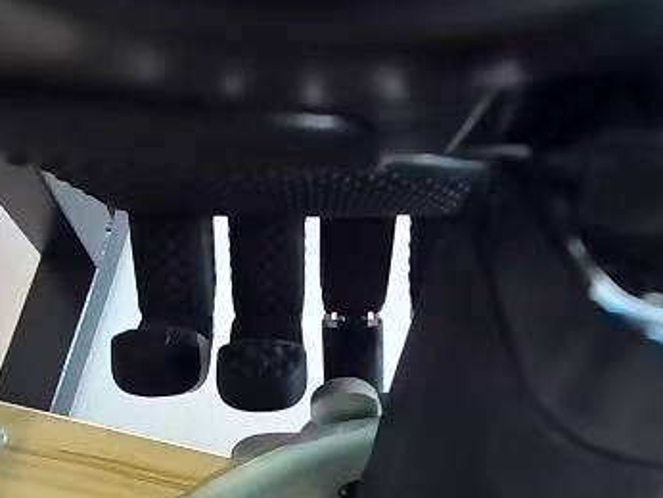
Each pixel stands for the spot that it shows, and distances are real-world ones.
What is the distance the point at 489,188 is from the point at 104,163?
4.0cm

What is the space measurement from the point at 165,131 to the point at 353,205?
0.095ft

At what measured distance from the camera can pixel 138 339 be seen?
0.121 meters

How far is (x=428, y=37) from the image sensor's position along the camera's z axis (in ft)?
0.161

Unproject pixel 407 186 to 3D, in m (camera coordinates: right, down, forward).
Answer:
(0.008, -0.007, 0.067)

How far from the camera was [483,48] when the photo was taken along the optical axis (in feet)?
0.164

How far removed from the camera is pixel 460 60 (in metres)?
0.051

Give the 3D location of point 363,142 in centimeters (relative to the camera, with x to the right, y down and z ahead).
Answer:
(0.3, -1.0, 5.6)

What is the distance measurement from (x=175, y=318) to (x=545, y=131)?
0.089 m

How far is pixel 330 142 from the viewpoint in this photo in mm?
55

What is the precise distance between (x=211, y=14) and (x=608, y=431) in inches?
1.80

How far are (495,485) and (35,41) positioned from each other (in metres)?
0.055

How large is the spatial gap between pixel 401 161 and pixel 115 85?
0.089ft

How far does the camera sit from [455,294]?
0.055 metres

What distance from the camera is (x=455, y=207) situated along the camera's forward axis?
0.234ft

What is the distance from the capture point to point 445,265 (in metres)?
0.058

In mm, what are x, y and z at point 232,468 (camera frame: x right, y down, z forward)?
(-19, 41, 100)

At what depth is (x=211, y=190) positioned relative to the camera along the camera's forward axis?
0.070m
